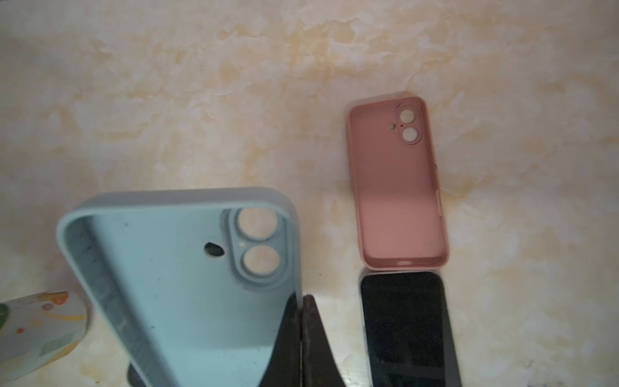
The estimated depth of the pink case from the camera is 20.2 centimetres.
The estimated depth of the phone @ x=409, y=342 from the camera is 18.3 centimetres.
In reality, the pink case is 7.7 centimetres wide.
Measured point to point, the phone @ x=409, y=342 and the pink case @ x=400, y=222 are 9.4 centimetres apart.
